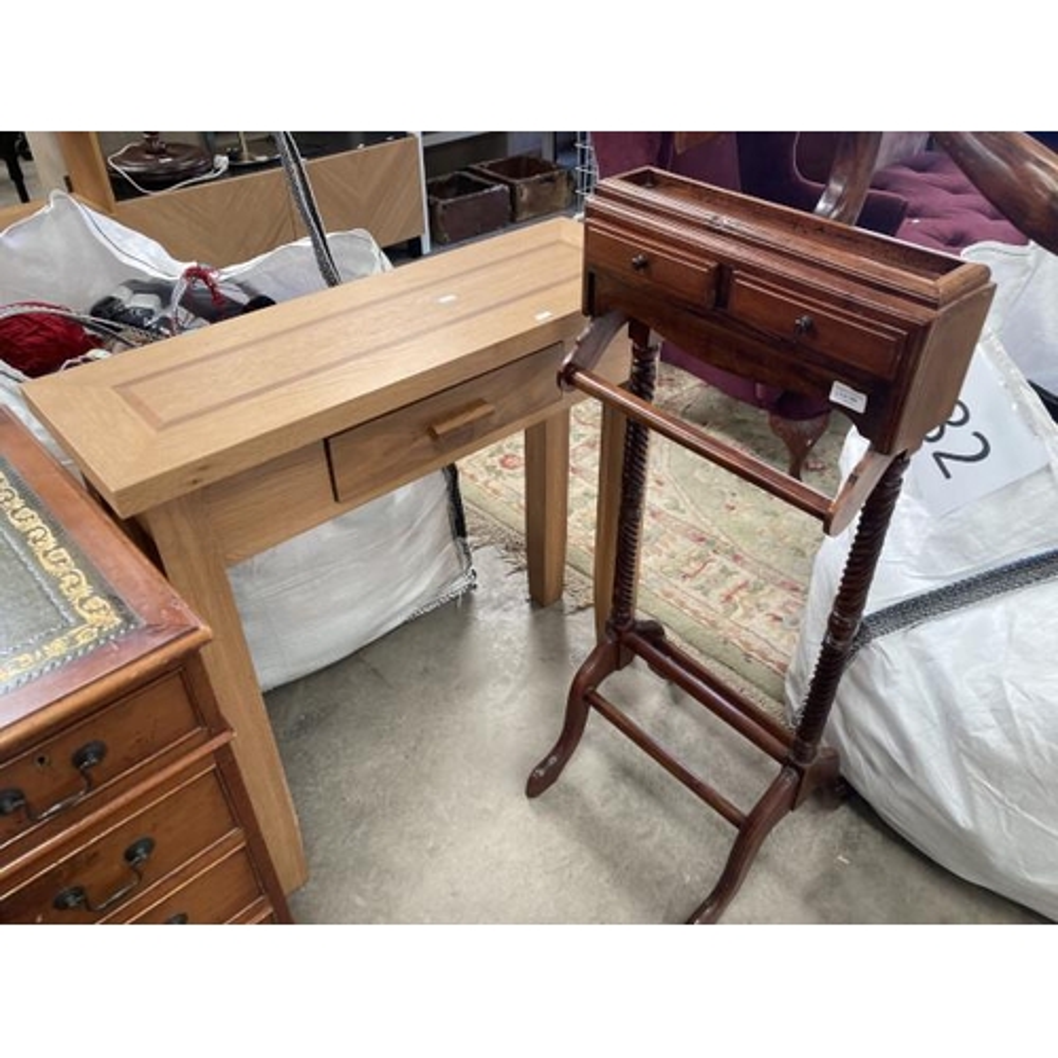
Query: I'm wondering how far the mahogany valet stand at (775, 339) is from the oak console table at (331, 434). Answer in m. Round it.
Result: 0.6
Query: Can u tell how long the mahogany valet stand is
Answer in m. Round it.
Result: 0.9
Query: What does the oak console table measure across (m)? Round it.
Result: 0.7
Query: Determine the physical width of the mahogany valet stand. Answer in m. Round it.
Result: 0.5
